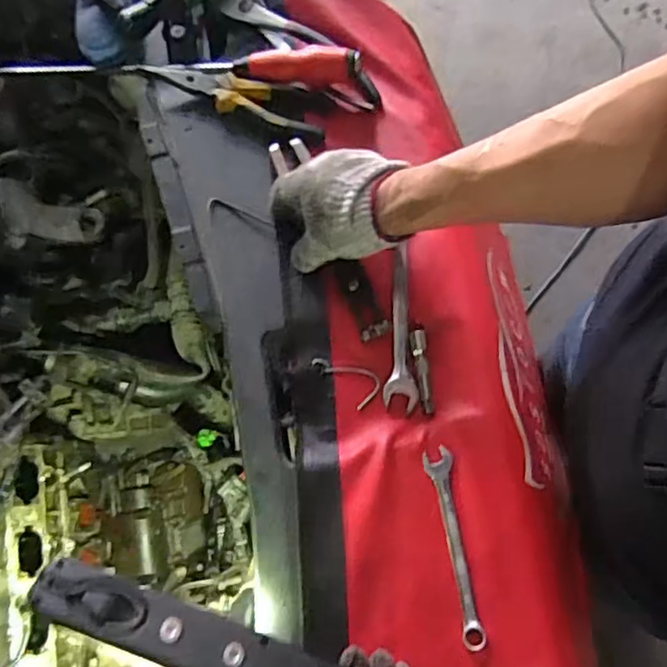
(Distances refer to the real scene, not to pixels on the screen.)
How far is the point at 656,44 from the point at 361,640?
1.77 m

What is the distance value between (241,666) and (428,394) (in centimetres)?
26.9

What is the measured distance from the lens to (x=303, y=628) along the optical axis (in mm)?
482

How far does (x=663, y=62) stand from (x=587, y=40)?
60.47 inches

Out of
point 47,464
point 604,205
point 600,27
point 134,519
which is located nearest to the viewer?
point 604,205

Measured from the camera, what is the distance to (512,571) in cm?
50.5

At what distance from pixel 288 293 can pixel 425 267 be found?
130 mm

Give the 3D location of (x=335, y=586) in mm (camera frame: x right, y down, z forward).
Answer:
(2, 212, 499)

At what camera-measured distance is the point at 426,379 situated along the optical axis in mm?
554

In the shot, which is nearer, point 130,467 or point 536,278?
point 130,467

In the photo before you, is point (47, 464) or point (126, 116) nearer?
point (47, 464)

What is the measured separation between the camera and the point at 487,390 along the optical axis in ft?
1.81

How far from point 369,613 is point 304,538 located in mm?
81

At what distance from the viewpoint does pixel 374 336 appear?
560 mm

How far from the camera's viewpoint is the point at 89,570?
0.47 m

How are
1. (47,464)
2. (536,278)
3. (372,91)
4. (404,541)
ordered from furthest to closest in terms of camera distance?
(536,278) > (47,464) > (372,91) > (404,541)

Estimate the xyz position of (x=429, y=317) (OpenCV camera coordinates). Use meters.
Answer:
(0.089, -0.014, 0.566)

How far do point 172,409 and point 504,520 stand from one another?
0.56 metres

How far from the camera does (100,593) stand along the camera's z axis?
1.493 ft

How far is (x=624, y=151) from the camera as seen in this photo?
1.281 ft

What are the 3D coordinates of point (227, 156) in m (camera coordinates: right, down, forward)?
(-0.106, -0.177, 0.636)

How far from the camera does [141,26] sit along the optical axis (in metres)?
0.68

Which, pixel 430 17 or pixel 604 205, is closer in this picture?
pixel 604 205
